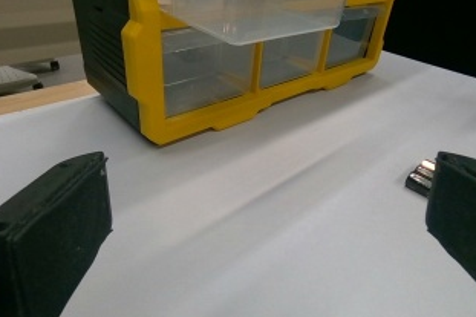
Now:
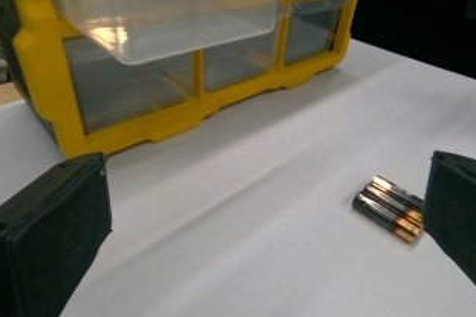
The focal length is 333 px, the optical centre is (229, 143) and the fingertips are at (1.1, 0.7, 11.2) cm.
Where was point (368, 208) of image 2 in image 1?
[422, 185]
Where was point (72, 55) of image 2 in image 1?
[166, 45]
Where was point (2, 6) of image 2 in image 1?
[101, 6]
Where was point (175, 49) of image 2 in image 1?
[262, 37]
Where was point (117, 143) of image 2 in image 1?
[187, 128]
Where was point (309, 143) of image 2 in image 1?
[356, 134]
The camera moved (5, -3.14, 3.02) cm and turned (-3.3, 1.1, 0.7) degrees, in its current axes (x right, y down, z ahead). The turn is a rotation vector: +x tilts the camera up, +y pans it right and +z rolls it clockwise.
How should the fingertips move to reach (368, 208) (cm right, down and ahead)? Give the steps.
In image 1: (422, 185)
Lens distortion: small
Without the rotation = (422, 185) rotated by (3.3, -1.1, -0.7) degrees = (413, 163)
Parallax in x = 413 − 368 = 45 px
Pixels from centre = 413 − 229 = 184 px
Depth = (focal length × move right − pixels from centre × move ahead) ÷ parallax = (333 × 5 − 184 × 3.02) ÷ 45 = (1665 − 555.68) ÷ 45 = 1109.32 ÷ 45 = 24.7 cm
Right of the camera = (x − centre x) × depth ÷ focal length = (368 − 229) × 24.7 ÷ 333 = 10.3 cm
Down from the camera = (y − centre y) × depth ÷ focal length = (208 − 143) × 24.7 ÷ 333 = 4.8 cm
From the fingertips = (right, down, depth) − fingertips = (10.3, 4.8, 24.7) − (1.1, 0.7, 11.2) = (9.2, 4.1, 13.5) cm
Would the fingertips close on that exact spot? no
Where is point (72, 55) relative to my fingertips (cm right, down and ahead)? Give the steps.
In image 1: (166, 45)
Lens distortion: small
Without the rotation = (166, 45) rotated by (3.3, -1.1, -0.7) degrees = (157, 24)
Parallax in x = 157 − 72 = 85 px
Pixels from centre = 157 − 229 = -72 px
Depth = (focal length × move right − pixels from centre × move ahead) ÷ parallax = (333 × 5 − (-72) × 3.02) ÷ 85 = (1665 − (-217.44)) ÷ 85 = 1882.44 ÷ 85 = 22.1 cm
Right of the camera = (x − centre x) × depth ÷ focal length = (72 − 229) × 22.1 ÷ 333 = -10.4 cm
Down from the camera = (y − centre y) × depth ÷ focal length = (55 − 143) × 22.1 ÷ 333 = -5.8 cm
From the fingertips = (right, down, depth) − fingertips = (-10.4, -5.8, 22.1) − (1.1, 0.7, 11.2) = (-11.5, -6.5, 10.9) cm
Would the fingertips close on that exact spot? no
